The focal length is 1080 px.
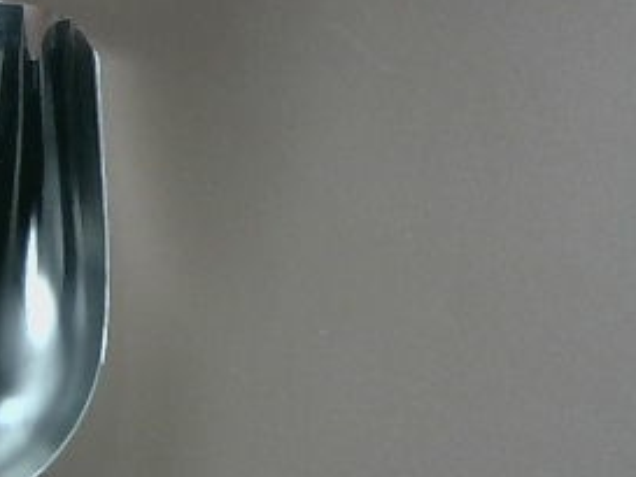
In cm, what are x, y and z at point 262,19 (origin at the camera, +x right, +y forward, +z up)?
(-1.7, 32.4, 6.7)

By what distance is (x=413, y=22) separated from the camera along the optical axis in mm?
323

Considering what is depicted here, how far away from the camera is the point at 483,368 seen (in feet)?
1.096

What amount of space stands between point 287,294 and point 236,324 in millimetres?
18

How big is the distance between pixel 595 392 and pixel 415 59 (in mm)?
115

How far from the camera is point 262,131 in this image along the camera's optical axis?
328mm

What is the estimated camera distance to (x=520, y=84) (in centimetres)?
32.5

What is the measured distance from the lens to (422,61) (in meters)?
0.324

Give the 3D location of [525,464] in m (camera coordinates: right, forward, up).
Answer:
(0.063, 0.337, -0.068)

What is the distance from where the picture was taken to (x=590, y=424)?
335 mm

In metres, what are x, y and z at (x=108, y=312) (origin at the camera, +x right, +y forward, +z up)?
(-0.064, 0.335, -0.023)

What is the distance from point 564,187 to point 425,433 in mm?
86

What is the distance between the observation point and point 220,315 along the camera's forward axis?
33.4cm

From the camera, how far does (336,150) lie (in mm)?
328

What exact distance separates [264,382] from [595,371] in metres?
0.101

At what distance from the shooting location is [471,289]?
0.332 meters

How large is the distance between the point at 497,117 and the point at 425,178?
2.9 cm

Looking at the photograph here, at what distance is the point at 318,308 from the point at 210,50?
3.37 inches
